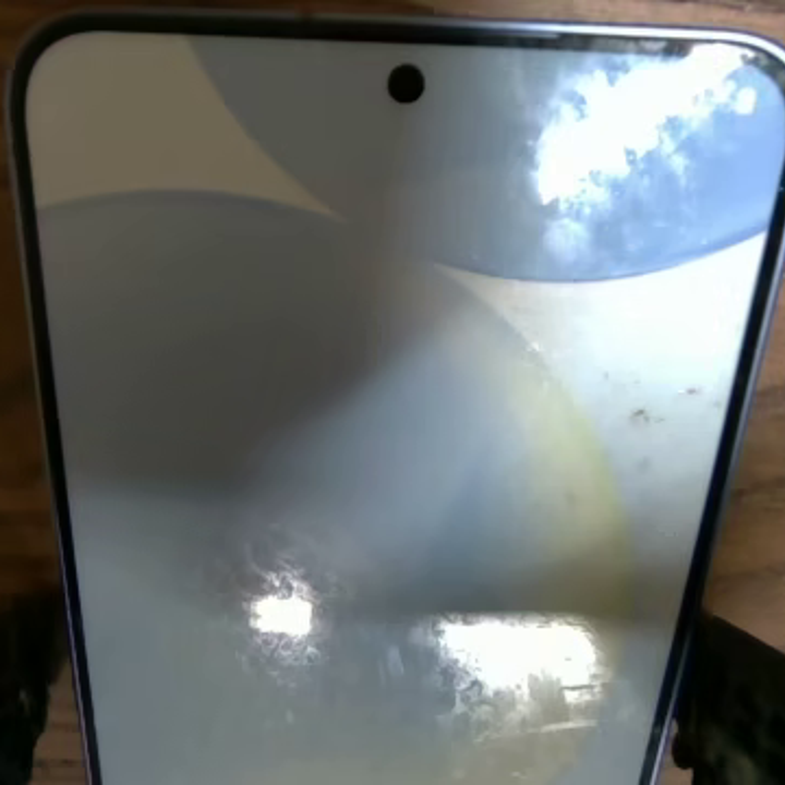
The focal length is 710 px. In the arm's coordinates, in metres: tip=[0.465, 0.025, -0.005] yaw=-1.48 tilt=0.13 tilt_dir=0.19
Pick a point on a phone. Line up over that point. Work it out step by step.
Phone: pixel (411, 232)
Where the gripper would land: (359, 644)
Error right in the image ≈ 0.005 m
Error up in the image ≈ 0.056 m
Image right, in the arm's axes = (cos(yaw), sin(yaw)) = (cos(-1.48), sin(-1.48)) = (0.091, -0.996)
Image up, in the arm's axes = (-sin(yaw), cos(yaw)) = (0.996, 0.091)
Move = error right · image right + error up · image up = 0.005 · (0.091, -0.996) + 0.056 · (0.996, 0.091) = (0.056, 0.000) m
Target = tip + move = (0.465, 0.025) + (0.056, 0.000) = (0.521, 0.025) m
Length of the move = √(0.056² + 0.000²) = 0.056 m
Lined up already (within 0.02 m)? 0.056 ≥ 0.02, so no
